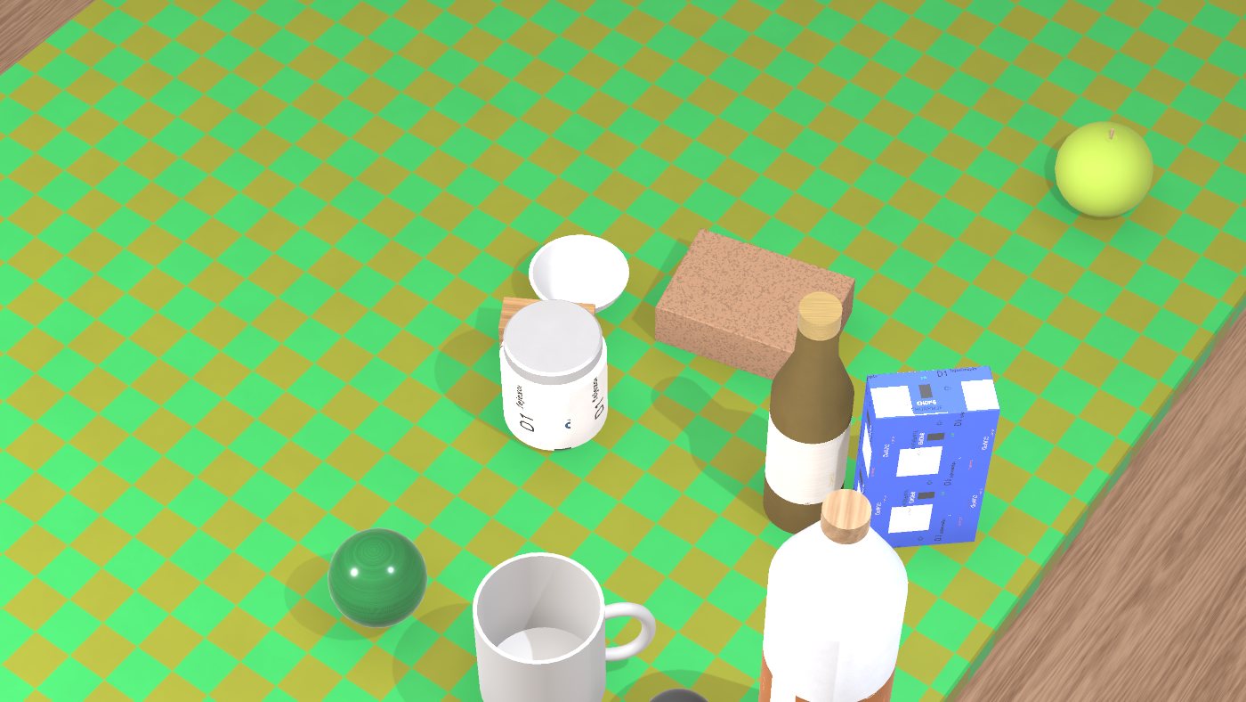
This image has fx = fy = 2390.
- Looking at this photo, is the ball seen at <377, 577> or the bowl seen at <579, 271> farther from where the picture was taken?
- the bowl
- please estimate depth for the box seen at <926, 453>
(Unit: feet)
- 5.6 feet
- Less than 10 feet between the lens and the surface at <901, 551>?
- yes
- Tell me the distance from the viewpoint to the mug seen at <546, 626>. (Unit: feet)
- 5.8 feet
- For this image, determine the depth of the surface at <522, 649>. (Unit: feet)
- 5.7 feet
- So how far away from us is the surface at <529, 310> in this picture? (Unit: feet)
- 6.0 feet
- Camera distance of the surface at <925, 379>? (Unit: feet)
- 5.6 feet
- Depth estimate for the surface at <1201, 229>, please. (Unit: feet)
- 6.6 feet
